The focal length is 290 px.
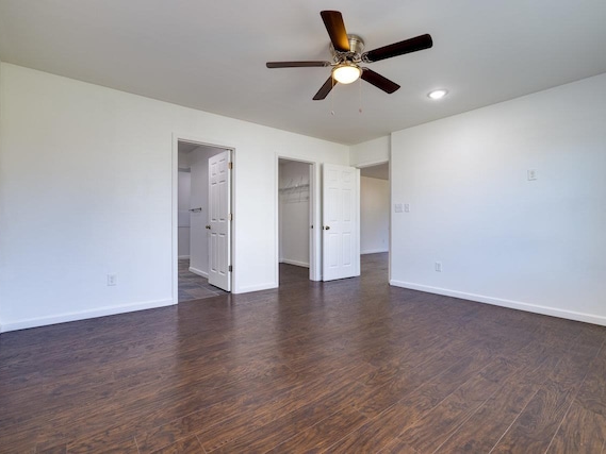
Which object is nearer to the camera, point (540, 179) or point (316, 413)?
point (316, 413)

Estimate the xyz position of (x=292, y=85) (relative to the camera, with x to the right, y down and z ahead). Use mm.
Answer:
(-105, -1470, 3008)

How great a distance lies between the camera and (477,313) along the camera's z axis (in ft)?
10.6

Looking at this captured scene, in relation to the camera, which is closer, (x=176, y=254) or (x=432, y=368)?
(x=432, y=368)

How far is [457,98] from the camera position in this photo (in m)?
3.32

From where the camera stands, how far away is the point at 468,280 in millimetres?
3776

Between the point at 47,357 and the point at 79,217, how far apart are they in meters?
1.38

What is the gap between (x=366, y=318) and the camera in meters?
3.07

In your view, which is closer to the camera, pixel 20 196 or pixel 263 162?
pixel 20 196

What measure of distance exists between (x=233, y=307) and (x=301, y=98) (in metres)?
2.58

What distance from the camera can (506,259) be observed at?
3.42 m

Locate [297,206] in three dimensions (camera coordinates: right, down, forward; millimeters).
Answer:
(-114, -480, 6847)

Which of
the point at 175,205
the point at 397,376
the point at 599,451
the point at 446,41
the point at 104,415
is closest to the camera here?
the point at 599,451

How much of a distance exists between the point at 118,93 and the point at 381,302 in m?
3.90

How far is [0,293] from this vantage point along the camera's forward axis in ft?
8.65

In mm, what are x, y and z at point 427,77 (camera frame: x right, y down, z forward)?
(1227, -1474, 2821)

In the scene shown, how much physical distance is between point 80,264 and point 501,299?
4.71 meters

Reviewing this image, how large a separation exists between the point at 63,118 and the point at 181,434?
10.3ft

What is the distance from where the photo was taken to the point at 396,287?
4.49 metres

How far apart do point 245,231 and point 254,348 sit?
209 cm

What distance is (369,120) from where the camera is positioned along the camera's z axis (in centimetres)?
405

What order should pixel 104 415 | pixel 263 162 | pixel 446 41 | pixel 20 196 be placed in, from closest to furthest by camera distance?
pixel 104 415, pixel 446 41, pixel 20 196, pixel 263 162

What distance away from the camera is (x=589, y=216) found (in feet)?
9.35
